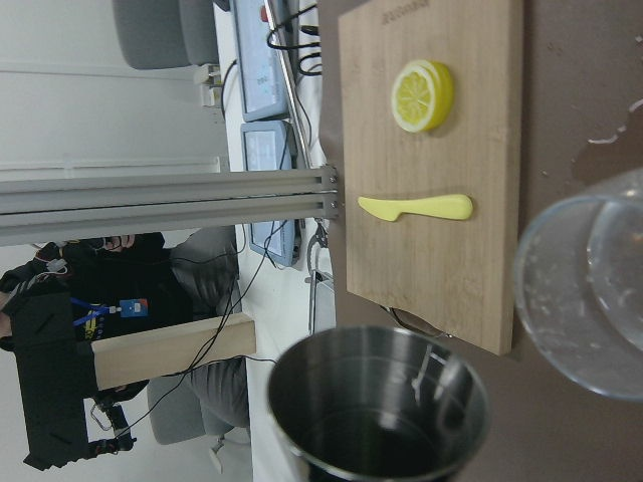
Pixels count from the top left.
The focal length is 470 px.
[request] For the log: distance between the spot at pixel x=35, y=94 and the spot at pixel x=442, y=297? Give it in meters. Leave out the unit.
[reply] 2.22
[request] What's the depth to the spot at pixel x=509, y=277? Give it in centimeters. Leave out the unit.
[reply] 40
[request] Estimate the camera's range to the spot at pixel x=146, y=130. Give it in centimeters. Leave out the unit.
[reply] 230
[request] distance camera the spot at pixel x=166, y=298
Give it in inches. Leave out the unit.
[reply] 59
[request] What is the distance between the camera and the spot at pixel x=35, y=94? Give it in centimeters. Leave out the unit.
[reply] 205
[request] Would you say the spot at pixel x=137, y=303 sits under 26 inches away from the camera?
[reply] No.
